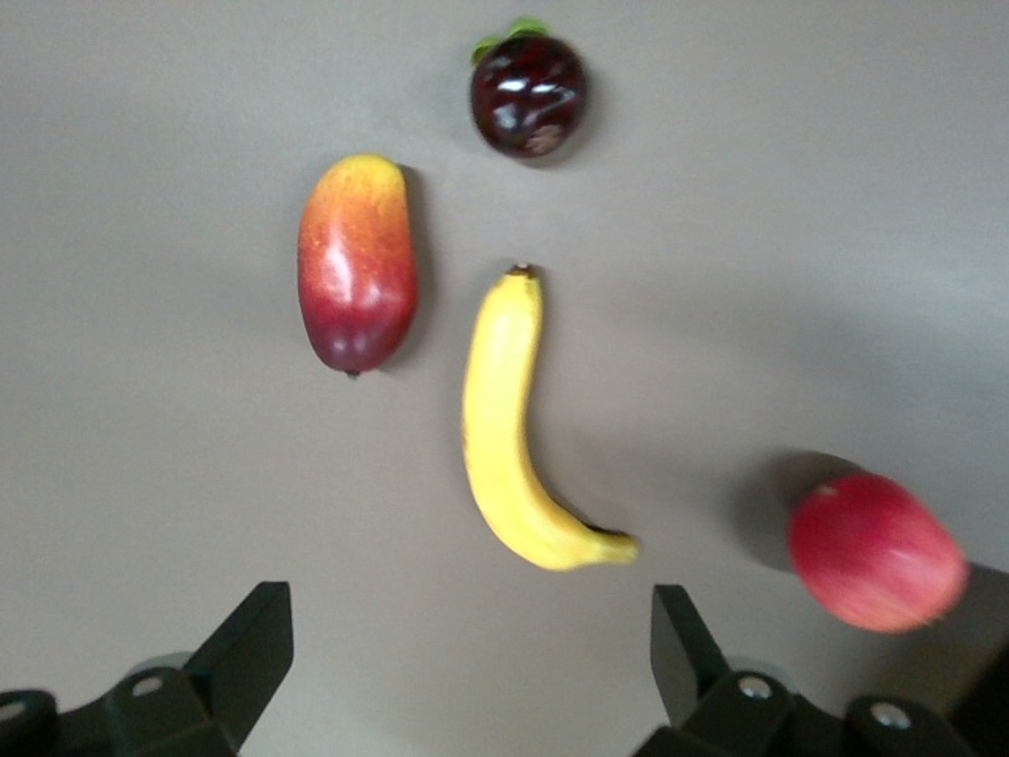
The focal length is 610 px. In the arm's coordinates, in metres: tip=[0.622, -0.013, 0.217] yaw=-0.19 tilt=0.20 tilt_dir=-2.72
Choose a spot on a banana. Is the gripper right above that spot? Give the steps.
Banana: at (524, 516)
Where the gripper would land: (552, 412)
Error right in the picture: about -0.014 m
Error up in the picture: about -0.056 m
Picture right, in the arm's axes = (cos(yaw), sin(yaw)) = (cos(-0.19), sin(-0.19)) = (0.982, -0.189)
Picture up, in the arm's axes = (-sin(yaw), cos(yaw)) = (0.189, 0.982)
Move = error right * picture right + error up * picture up = -0.014 * (0.982, -0.189) + (-0.056) * (0.189, 0.982) = (-0.024, -0.052) m
New position = tip + move = (0.622, -0.013) + (-0.024, -0.052) = (0.598, -0.065) m
Length of the move = sqrt((-0.024)^2 + (-0.052)^2) = 0.057 m
Lined up (within 0.02 m)? 0.057 >= 0.02, so no
